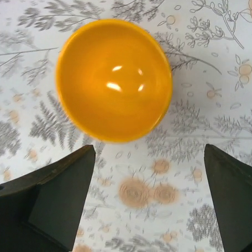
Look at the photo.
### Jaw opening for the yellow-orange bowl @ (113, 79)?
About 10.9 centimeters, judging by the image.

